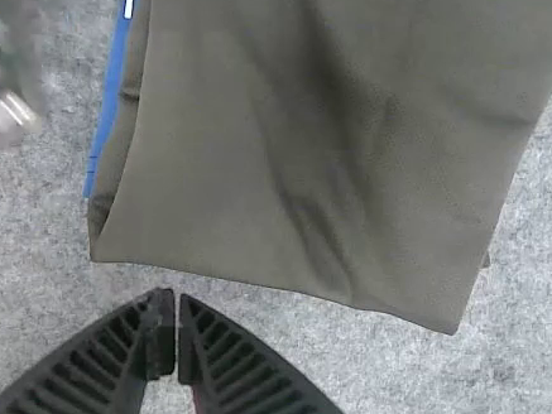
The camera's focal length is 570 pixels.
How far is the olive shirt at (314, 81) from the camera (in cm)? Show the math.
Actual size ≈ 14.3 cm
Edges: (128, 43), (534, 126)
Apparent size = √((534 - 128)² + (126 - 43)²) = 414 px
Depth = focal length × actual size / apparent size = 570 × 14.3 / 414 = 19.7 cm
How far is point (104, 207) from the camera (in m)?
0.205
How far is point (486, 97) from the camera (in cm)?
19.2
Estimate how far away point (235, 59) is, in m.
0.206
